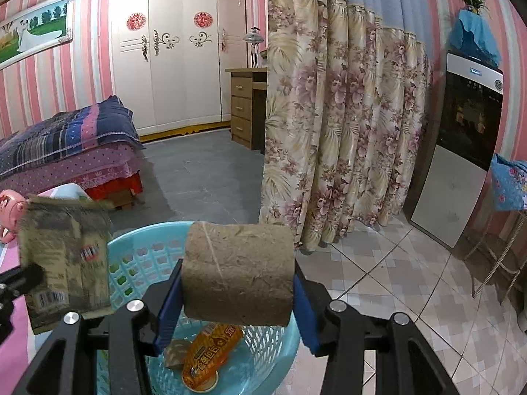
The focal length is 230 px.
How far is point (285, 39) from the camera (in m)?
0.456
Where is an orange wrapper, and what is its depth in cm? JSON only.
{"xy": [212, 352], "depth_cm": 32.0}
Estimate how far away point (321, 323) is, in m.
0.068
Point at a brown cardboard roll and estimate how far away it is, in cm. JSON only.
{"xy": [238, 271], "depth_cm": 10.3}
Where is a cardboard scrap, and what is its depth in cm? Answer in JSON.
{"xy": [174, 355], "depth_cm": 31.2}
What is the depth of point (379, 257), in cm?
86.3
